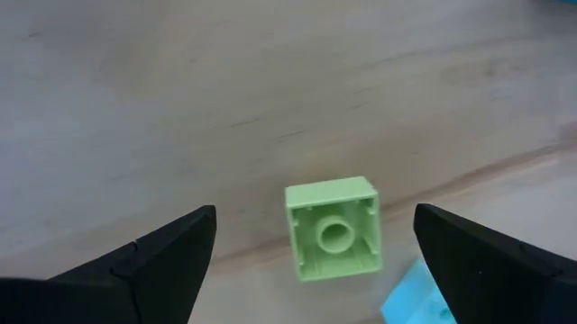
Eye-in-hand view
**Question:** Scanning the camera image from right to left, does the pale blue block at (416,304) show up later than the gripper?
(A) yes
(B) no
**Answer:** B

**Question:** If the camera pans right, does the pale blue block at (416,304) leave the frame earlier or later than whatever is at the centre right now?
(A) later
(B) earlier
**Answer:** A

